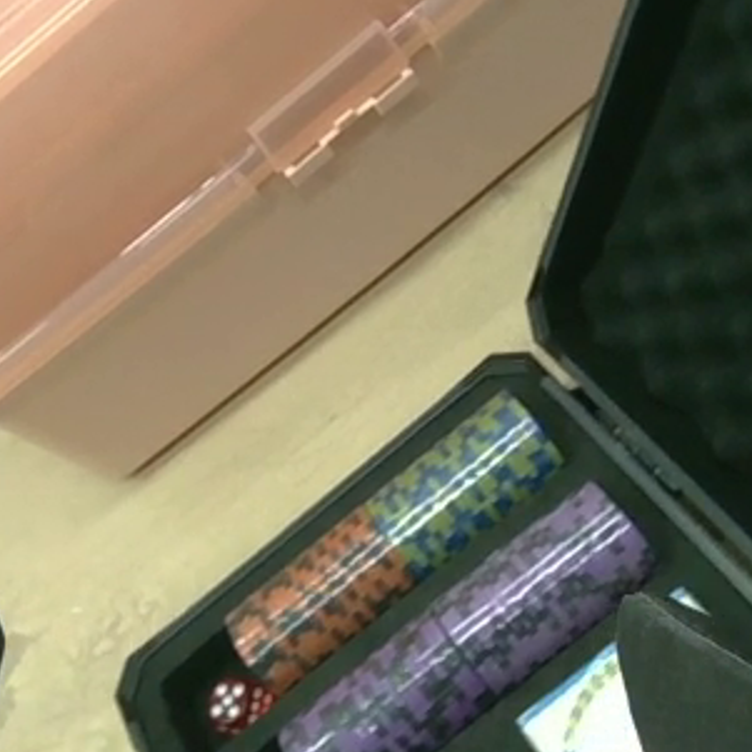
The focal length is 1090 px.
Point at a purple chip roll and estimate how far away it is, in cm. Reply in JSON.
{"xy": [543, 590], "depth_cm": 34.0}
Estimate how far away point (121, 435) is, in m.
0.52
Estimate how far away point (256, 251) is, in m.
0.47
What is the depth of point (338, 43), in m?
0.44
